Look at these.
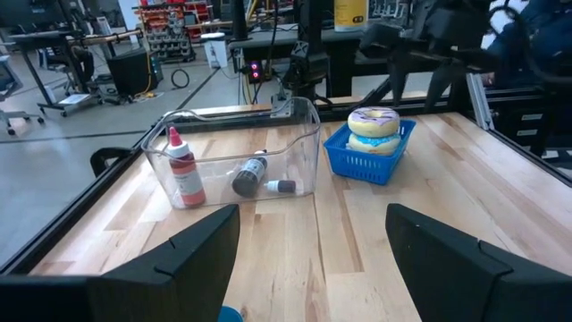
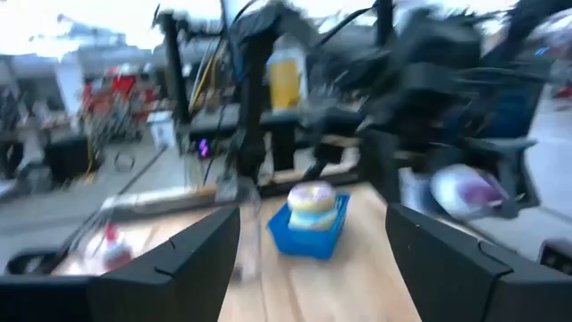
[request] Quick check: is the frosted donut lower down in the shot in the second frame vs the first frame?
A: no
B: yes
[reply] B
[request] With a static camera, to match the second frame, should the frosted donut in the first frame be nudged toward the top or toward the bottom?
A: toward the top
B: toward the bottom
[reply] B
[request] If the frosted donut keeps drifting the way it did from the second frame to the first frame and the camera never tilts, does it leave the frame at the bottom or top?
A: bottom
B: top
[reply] B
